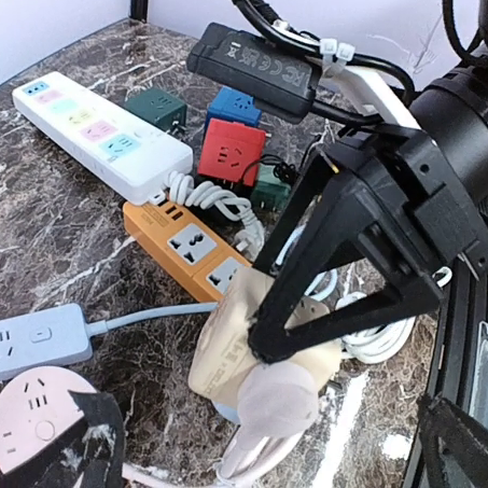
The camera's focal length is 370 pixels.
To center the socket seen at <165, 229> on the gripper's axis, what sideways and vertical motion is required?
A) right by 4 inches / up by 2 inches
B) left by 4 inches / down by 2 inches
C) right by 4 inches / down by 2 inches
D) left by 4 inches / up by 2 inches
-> B) left by 4 inches / down by 2 inches
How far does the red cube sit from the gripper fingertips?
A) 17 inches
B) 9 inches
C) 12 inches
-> C) 12 inches
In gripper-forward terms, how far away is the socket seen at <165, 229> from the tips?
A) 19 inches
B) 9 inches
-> B) 9 inches
